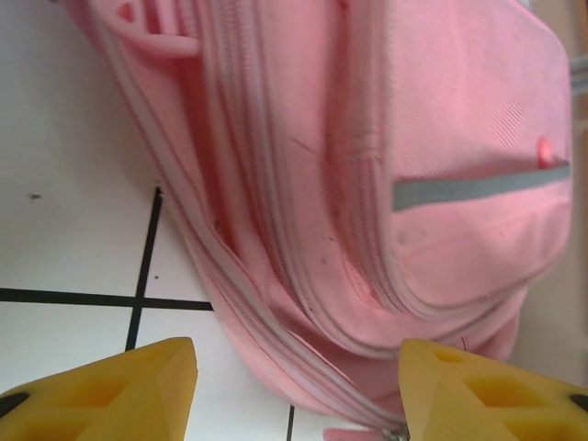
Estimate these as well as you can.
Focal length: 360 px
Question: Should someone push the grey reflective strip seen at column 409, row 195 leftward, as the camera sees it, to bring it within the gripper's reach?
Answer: Yes

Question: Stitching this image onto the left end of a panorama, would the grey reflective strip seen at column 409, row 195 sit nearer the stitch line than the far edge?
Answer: Yes

